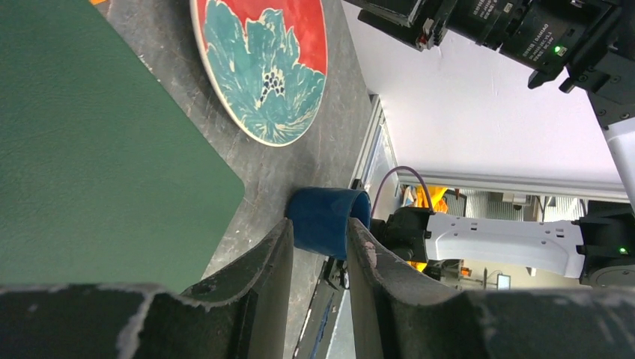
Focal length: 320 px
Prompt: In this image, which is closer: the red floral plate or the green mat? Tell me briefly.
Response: That would be the green mat.

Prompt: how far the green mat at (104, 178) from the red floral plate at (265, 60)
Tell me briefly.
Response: Just about 19.0cm.

